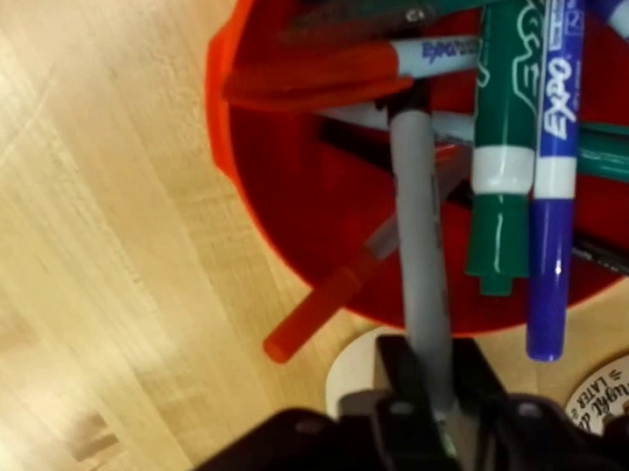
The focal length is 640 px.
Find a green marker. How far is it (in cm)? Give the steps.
Location: (507, 59)
Edge pixels: (474, 143), (534, 146)
Apparent span = sqrt((534 - 474)**2 + (146 - 143)**2) = 60 px
True span ~ 1.5 cm
Depth = focal length * true span / apparent span = 640 * 1.5 / 60 = 16.0 cm
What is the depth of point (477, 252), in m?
0.159
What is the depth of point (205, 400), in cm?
32.7
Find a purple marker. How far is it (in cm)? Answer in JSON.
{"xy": [557, 138], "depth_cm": 15.7}
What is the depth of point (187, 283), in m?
0.285
